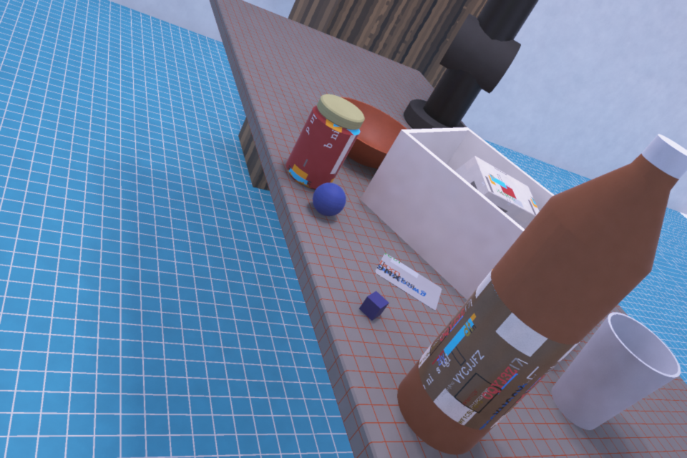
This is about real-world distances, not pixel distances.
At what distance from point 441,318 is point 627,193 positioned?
0.319 m

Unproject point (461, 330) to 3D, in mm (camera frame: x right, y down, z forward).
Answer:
(99, 85, 467)

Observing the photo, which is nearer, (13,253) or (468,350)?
(468,350)

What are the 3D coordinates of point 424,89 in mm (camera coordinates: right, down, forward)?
(209, -358, 1441)

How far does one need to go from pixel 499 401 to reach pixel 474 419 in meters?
0.029

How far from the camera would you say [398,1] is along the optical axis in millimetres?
1727

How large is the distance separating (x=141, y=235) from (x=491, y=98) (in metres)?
2.762

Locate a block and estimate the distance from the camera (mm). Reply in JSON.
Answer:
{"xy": [373, 305], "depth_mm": 594}

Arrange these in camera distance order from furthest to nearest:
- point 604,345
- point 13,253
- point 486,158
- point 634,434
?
point 13,253
point 486,158
point 634,434
point 604,345

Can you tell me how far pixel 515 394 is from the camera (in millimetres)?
460

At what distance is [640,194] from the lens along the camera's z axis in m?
0.383

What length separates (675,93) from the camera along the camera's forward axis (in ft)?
13.315

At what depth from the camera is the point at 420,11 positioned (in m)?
1.769

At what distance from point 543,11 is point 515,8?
2655 mm

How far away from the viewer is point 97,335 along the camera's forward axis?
4.108 feet

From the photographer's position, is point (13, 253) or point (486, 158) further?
point (13, 253)

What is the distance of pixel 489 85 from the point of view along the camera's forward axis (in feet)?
3.591

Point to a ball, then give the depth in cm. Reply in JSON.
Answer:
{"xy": [329, 199], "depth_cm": 69.6}

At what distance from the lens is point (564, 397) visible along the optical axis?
0.627 m
